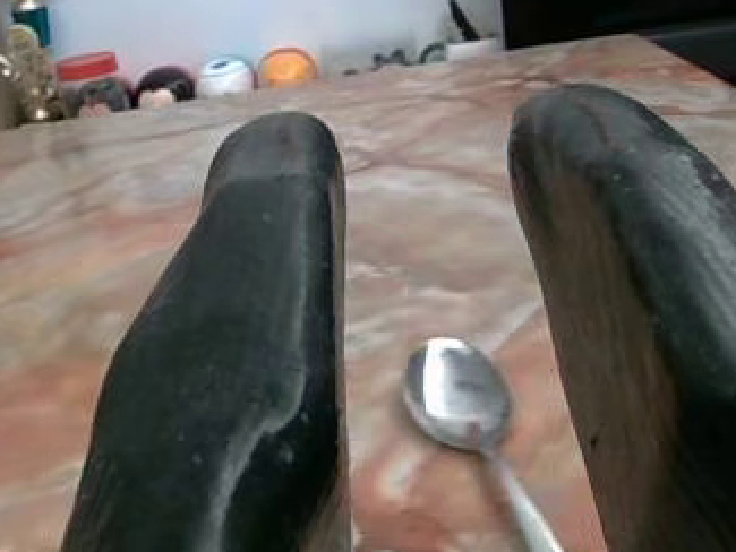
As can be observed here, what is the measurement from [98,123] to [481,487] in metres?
0.750

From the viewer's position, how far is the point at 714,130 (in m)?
0.661

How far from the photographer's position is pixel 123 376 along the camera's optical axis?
0.066m

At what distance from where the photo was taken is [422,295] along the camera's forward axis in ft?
1.554

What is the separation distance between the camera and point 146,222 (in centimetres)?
64.8

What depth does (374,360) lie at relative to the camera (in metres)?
0.421

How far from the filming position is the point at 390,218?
1.918ft

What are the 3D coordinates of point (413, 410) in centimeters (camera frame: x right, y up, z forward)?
(1.7, -5.1, 36.1)

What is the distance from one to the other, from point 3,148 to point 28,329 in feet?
1.535

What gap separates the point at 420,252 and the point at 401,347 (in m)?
0.110

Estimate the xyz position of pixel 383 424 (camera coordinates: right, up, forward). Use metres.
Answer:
(0.005, -0.059, 0.375)

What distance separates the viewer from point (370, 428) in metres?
0.374

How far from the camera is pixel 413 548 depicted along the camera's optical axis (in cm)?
30.8

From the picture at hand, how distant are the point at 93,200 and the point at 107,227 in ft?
0.262

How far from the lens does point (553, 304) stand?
97mm

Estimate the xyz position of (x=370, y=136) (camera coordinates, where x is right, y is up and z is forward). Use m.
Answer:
(0.001, 0.118, 0.766)
